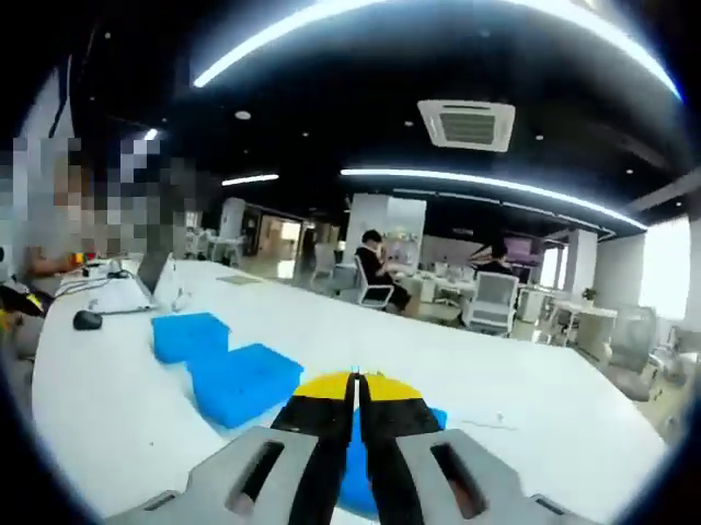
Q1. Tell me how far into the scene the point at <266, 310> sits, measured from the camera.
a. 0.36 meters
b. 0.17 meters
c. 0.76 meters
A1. c

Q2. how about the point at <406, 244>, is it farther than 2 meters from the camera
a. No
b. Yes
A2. b

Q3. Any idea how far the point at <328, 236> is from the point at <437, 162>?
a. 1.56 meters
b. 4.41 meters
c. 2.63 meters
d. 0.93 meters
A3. c

